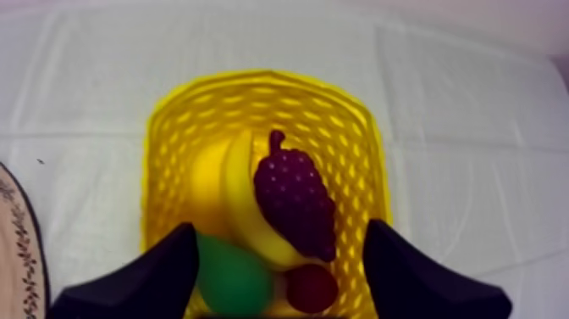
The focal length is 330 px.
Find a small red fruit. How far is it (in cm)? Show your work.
Location: (312, 287)
Endpoints: (286, 291), (337, 286)
Size in pixels = √((337 − 286)² + (291 − 286)²) = 51 px
True size ≈ 4.4 cm
Depth = focal length × true size ÷ size in pixels = 330 × 4.4 ÷ 51 = 28.5 cm
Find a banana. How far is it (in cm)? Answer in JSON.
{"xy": [241, 191], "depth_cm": 28.4}
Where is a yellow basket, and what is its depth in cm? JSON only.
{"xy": [254, 81], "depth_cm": 25.6}
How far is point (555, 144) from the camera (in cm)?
44.1
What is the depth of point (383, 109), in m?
0.39
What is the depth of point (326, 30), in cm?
40.8
